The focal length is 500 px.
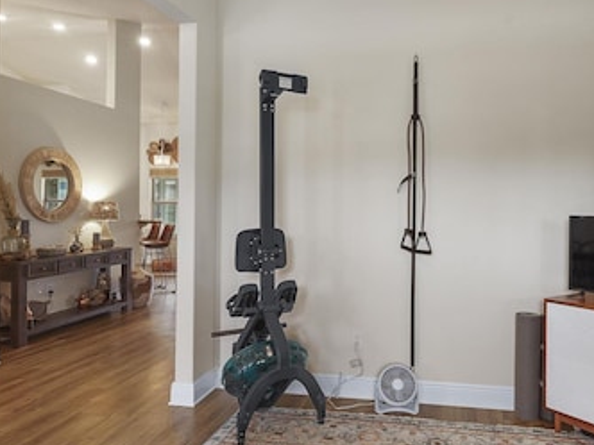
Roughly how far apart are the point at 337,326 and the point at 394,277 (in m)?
0.52

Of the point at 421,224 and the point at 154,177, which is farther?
the point at 154,177

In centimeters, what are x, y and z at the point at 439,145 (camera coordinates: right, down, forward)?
(94, -51, 313)

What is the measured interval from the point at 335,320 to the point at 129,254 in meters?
3.76

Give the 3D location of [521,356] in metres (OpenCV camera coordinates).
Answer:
(1.35, 0.80, 2.87)

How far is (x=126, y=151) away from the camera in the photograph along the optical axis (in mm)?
6593

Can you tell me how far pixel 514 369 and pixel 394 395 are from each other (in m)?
0.77

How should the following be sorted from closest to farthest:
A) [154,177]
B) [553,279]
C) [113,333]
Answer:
[553,279] → [113,333] → [154,177]

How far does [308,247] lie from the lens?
11.3ft

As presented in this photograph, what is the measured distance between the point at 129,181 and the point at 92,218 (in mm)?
778

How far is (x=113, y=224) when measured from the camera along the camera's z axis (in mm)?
6655

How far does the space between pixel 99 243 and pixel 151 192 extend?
5.88 metres

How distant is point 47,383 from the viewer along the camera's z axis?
383cm

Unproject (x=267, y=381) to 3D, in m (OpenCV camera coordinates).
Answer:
(-0.14, 0.87, 2.83)

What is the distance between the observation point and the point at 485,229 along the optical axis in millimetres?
3075

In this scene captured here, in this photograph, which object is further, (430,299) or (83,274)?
(83,274)

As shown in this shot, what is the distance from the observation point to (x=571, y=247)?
8.86ft

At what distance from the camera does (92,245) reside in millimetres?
6153

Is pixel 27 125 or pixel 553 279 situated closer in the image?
pixel 553 279

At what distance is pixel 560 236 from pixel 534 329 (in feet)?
2.00

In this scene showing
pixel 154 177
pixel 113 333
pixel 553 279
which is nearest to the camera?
pixel 553 279

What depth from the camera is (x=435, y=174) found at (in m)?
3.14

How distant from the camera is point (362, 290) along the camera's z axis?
11.0 ft
